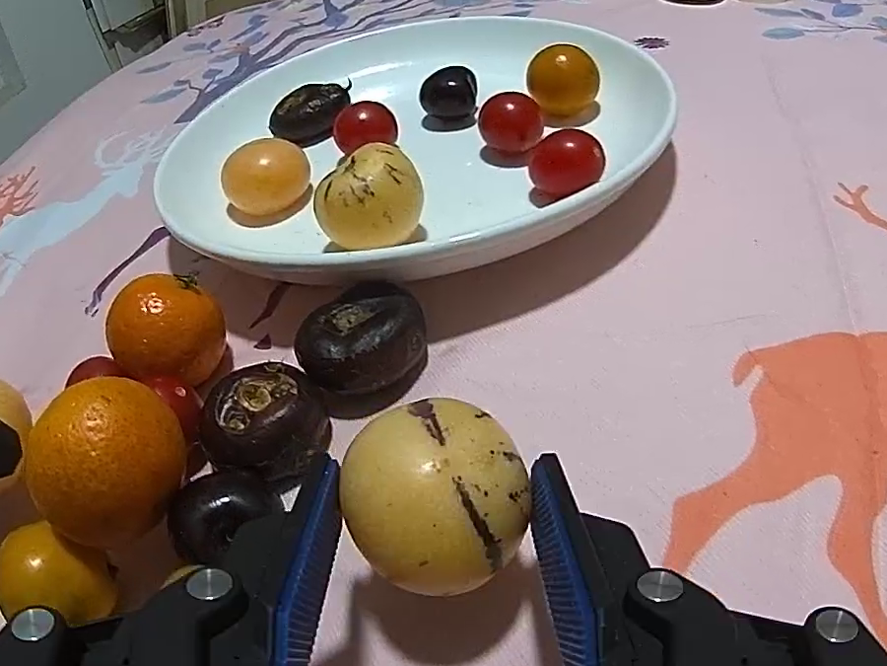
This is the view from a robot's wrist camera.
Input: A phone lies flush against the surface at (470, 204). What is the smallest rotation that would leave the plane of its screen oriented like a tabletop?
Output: Roughly 1°.
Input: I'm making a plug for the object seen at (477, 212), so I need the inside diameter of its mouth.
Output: Roughly 25.0 cm.
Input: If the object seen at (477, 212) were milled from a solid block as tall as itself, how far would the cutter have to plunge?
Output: Roughly 3.0 cm.
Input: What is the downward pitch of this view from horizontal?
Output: Roughly 44°.
